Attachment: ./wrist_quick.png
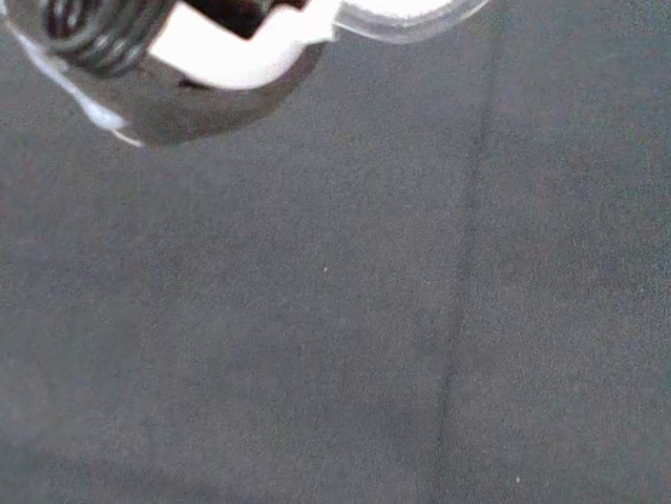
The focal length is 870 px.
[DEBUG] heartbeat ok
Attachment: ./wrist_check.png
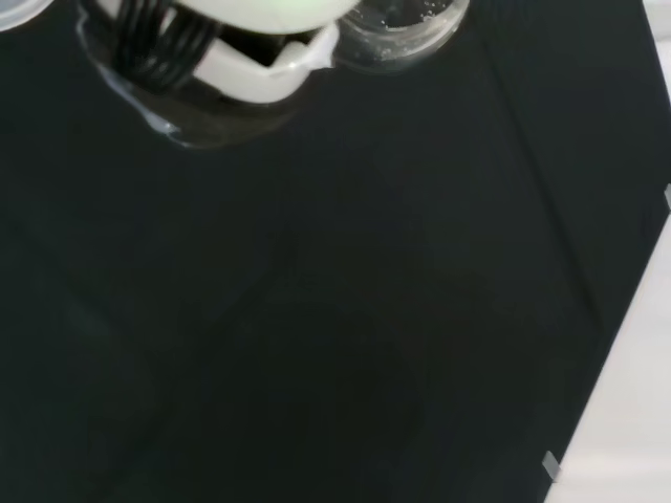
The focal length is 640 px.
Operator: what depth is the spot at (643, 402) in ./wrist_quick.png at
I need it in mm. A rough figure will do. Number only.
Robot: 289
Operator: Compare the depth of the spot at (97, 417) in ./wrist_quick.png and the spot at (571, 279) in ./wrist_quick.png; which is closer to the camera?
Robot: spot at (97, 417) in ./wrist_quick.png
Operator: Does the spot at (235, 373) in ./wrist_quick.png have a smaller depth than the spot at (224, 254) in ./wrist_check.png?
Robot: Yep
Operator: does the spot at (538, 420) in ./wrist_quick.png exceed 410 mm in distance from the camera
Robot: Nope
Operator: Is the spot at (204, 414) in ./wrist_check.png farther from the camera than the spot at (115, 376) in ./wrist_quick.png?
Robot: Yep
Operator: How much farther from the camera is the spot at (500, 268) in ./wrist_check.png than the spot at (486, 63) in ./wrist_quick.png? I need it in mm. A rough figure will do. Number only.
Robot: 284
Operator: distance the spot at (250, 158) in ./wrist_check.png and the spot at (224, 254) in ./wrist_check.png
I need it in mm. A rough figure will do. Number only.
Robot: 65
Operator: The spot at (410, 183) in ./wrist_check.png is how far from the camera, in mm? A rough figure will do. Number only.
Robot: 539
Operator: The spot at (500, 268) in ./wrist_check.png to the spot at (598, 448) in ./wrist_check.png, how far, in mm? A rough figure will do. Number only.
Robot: 281
